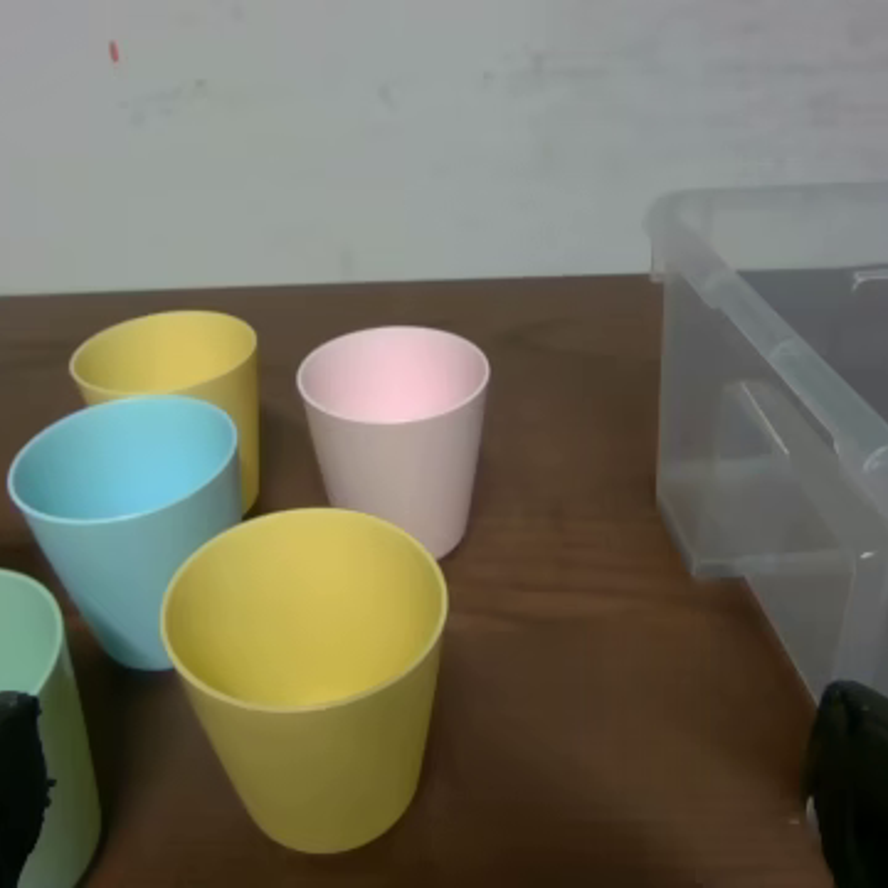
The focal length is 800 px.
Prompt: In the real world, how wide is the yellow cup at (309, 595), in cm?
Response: 6.8 cm

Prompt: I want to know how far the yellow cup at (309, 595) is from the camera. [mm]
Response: 252 mm

